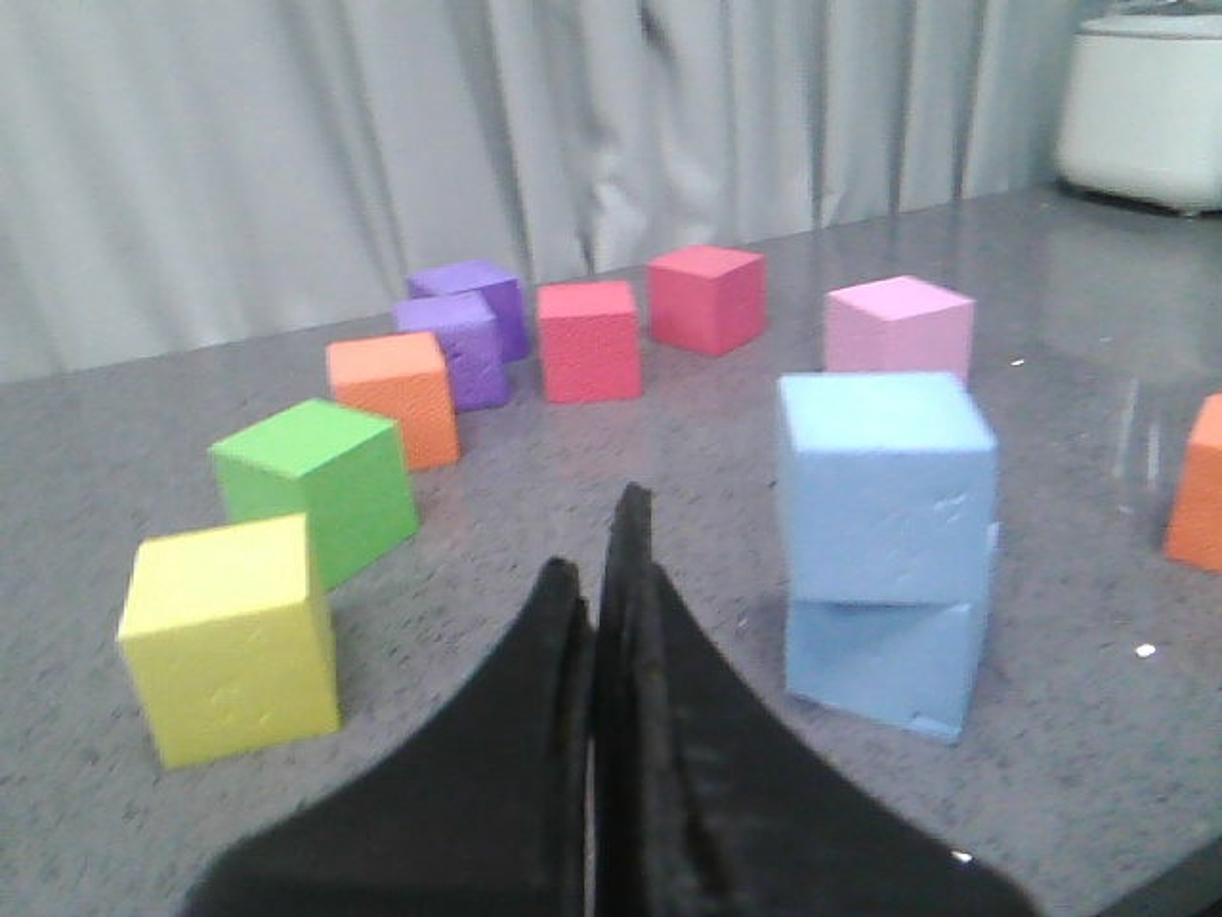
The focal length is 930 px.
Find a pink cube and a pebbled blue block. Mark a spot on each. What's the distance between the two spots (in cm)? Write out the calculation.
Pink cube: pixel (707, 291), depth: about 63.8 cm
Pebbled blue block: pixel (884, 453), depth: about 28.4 cm
Gap in the image plane: about 9.8 cm
Depth gap = 63.8 - 28.4 = 35.4 cm
Distance = sqrt(gap in the image plane^2 + depth gap^2) = sqrt(9.8^2 + 35.4^2) = 36.7 cm
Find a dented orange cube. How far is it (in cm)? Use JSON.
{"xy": [392, 377], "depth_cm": 49.9}
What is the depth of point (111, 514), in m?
0.501
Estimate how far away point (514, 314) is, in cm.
65.2
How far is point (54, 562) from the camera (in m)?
0.462
